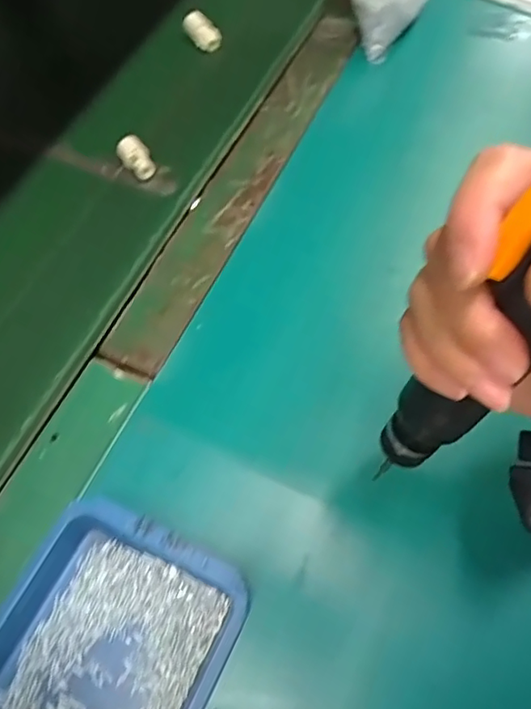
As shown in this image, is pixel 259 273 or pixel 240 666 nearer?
pixel 240 666

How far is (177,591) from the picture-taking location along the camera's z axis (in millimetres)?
319

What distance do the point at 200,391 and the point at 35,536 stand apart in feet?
0.444

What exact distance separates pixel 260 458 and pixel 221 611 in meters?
0.101

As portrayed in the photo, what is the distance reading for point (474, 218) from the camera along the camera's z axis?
0.546ft

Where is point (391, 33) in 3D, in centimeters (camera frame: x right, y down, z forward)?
(12.0, -30.6, 53.5)

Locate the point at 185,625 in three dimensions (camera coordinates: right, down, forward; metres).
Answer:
(-0.044, 0.149, 0.313)

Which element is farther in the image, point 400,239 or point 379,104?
point 379,104

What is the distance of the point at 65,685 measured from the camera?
0.303 meters

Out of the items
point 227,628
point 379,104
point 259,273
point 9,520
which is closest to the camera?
point 227,628

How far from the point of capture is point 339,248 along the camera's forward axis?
464mm

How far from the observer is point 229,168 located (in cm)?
48.1

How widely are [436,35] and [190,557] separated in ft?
1.804

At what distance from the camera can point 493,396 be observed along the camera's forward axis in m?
0.192

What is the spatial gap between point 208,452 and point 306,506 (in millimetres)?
74

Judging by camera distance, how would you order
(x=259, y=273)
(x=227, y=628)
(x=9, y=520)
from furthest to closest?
(x=259, y=273), (x=9, y=520), (x=227, y=628)

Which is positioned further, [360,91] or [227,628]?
[360,91]

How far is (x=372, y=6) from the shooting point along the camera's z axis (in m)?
0.525

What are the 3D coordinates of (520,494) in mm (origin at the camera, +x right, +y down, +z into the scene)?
(110, 60, 245)

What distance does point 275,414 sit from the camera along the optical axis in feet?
1.309

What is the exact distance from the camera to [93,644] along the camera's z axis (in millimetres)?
312

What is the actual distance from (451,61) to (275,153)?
0.223 m

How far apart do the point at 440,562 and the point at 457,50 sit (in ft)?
1.612
